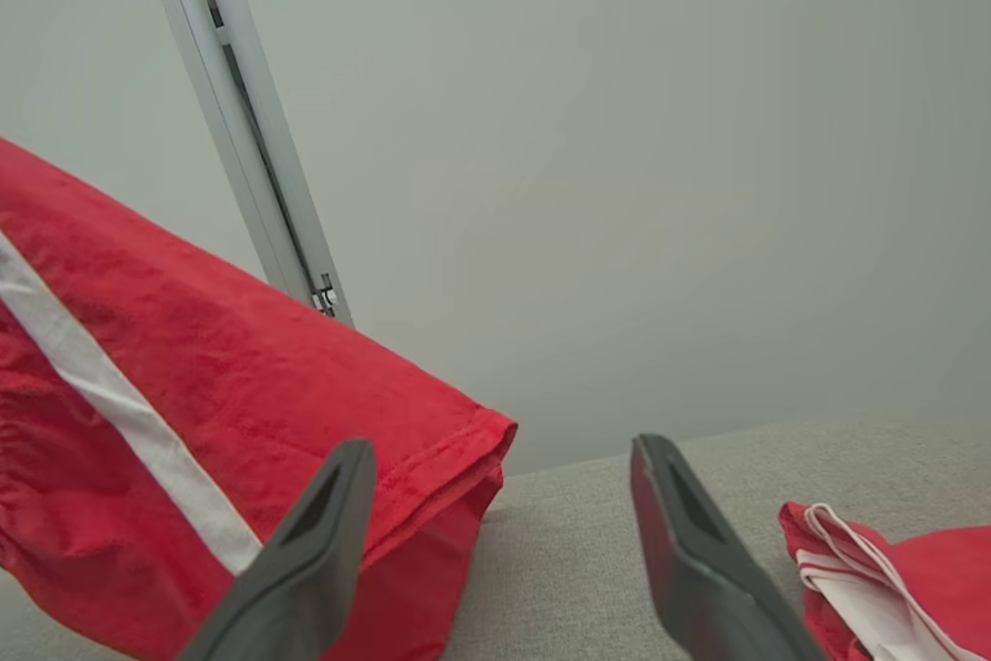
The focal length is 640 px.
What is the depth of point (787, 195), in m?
0.649
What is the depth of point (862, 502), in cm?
34.1
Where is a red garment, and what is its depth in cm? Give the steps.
Location: (154, 391)
Edges: (6, 569), (183, 243)
Span in the image = √((183 - 6)² + (569 - 243)²) = 371 px
Real span ≈ 13.6 cm
Depth = focal length × real span / span in the image = 640 × 13.6 / 371 = 23.5 cm
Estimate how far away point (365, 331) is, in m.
0.721
